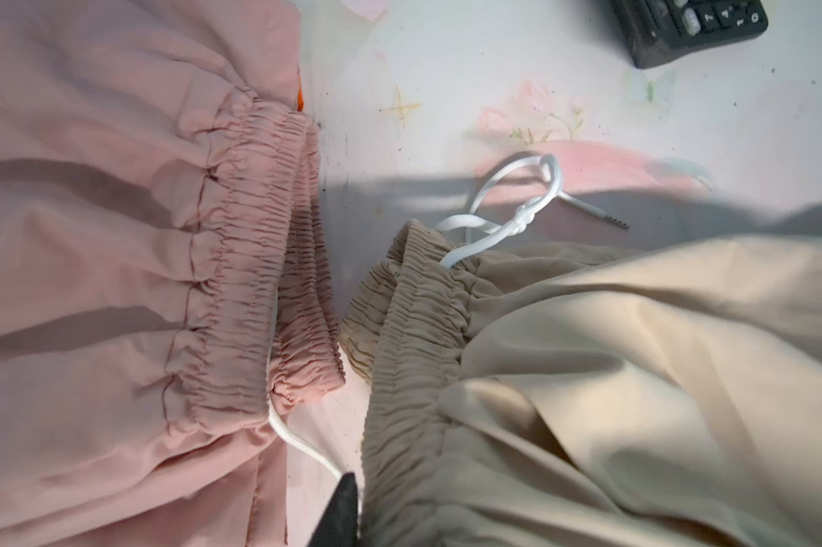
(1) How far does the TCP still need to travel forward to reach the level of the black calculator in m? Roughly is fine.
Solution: Approximately 0.24 m
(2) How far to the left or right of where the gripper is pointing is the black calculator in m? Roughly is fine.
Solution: Right by 0.21 m
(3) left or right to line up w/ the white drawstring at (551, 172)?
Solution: Right
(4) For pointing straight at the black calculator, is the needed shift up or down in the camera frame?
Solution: Up
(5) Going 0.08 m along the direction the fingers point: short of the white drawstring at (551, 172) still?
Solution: Yes
